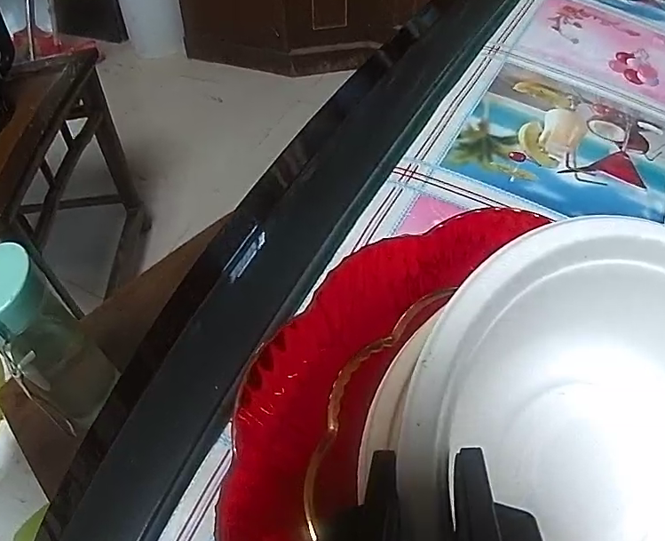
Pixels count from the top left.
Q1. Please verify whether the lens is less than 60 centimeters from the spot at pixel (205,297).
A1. Yes

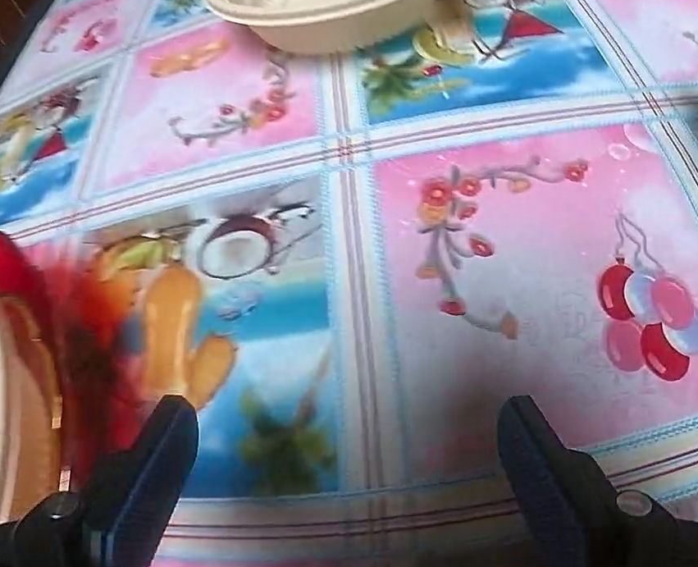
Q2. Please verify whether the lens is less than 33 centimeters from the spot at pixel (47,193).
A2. Yes

